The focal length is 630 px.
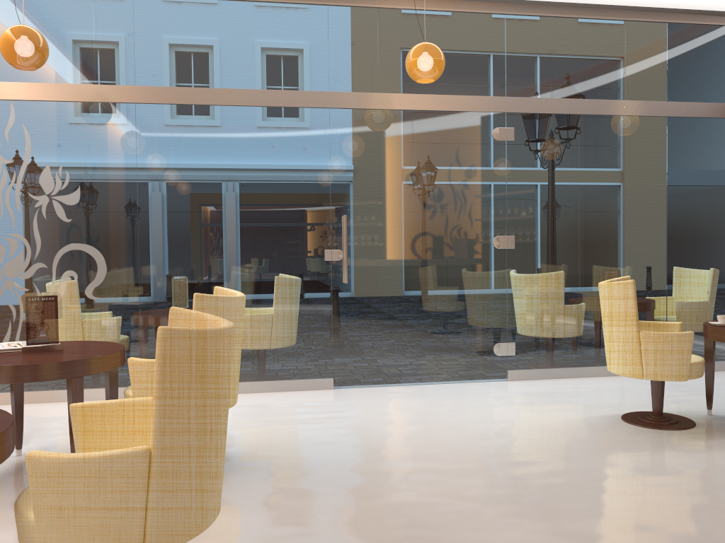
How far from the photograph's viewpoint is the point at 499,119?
19.0 ft

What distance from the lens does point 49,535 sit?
1.72m

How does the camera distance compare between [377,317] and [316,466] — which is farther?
[377,317]

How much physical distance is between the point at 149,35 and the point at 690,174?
16.9 feet

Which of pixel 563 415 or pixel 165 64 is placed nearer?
pixel 563 415

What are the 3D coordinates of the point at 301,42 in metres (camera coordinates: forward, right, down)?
(5.49, -0.53, -2.00)

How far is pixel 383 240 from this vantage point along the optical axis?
565 cm

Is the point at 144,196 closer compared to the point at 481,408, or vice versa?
the point at 481,408

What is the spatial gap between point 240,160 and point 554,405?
3300mm

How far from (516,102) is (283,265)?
2620mm

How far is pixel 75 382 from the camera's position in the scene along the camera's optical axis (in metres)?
3.26

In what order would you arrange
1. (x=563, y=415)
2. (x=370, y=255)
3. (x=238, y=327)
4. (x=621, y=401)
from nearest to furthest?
1. (x=238, y=327)
2. (x=563, y=415)
3. (x=621, y=401)
4. (x=370, y=255)

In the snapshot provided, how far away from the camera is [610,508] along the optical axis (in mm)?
2955

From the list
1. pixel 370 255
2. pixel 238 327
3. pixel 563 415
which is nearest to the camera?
pixel 238 327

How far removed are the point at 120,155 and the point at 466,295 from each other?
10.7 feet

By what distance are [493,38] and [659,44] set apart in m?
1.68

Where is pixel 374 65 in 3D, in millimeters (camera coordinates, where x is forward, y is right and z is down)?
(5592, 110, -1838)

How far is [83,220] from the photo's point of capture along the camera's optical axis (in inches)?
206

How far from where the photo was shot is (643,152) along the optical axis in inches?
238

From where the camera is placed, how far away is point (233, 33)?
17.7 feet

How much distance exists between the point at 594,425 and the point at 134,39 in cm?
472

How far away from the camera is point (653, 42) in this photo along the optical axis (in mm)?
6018

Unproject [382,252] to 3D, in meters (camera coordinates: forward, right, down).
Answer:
(5.65, 0.18, -0.18)
